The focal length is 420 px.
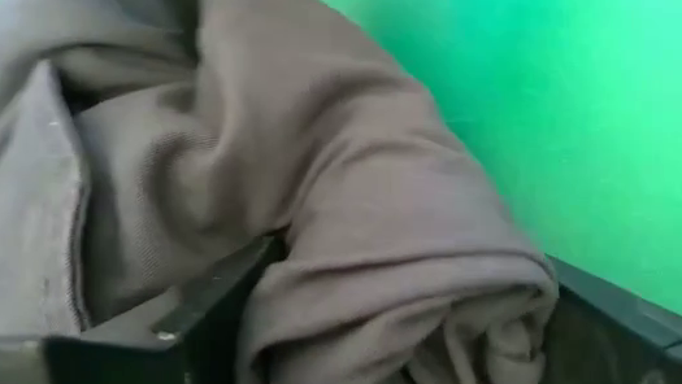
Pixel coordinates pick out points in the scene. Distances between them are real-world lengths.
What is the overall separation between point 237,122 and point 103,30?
65mm

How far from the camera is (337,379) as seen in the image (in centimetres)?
7.8

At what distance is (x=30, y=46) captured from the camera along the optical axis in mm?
128

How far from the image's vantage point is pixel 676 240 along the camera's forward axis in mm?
101

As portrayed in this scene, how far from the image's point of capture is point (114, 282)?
101 millimetres

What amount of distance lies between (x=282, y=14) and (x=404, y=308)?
0.08 m

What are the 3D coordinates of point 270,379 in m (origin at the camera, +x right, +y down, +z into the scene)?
(-0.014, 0.039, 0.087)

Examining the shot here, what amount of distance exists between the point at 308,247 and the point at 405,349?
1.14 inches

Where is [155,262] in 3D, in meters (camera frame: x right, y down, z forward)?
(-0.045, 0.017, 0.101)

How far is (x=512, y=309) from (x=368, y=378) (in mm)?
30

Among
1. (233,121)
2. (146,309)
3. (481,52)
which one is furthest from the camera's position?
(481,52)

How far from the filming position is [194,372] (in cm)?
6.2

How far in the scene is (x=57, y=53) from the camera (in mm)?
127

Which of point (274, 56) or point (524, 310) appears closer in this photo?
point (524, 310)

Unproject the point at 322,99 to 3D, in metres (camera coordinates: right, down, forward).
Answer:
(-0.005, -0.023, 0.103)

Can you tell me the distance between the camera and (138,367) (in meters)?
0.05

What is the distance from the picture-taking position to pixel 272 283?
0.280 feet

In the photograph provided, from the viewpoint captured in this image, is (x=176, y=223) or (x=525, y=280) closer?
(x=525, y=280)

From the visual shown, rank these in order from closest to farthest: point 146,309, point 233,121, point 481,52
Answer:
point 146,309
point 233,121
point 481,52

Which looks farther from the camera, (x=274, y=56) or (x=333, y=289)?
(x=274, y=56)

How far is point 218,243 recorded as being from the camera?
108 millimetres
